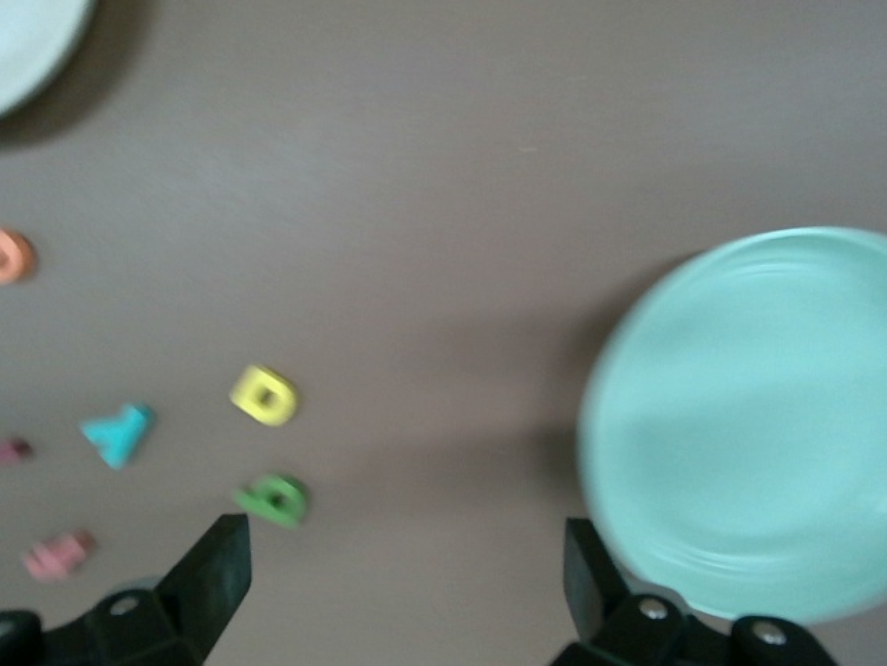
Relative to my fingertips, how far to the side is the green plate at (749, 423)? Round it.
Right: 0.17 metres.

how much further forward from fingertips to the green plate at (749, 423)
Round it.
0.11 metres.

